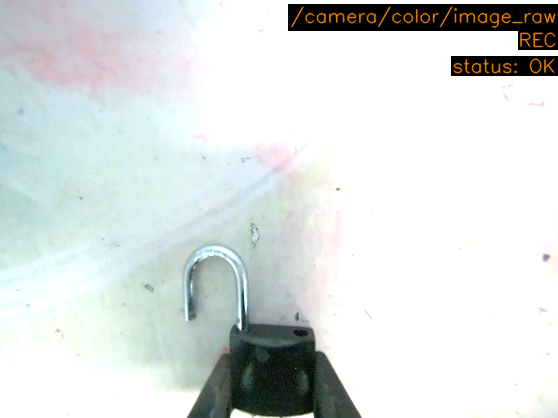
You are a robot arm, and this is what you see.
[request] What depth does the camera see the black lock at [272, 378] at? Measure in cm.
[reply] 7.8 cm
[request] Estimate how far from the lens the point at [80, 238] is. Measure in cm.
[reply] 9.1 cm
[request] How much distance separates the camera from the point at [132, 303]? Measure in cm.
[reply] 9.2 cm
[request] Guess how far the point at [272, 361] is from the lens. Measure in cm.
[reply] 7.8 cm
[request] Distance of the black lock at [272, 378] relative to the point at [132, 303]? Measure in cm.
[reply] 6.3 cm
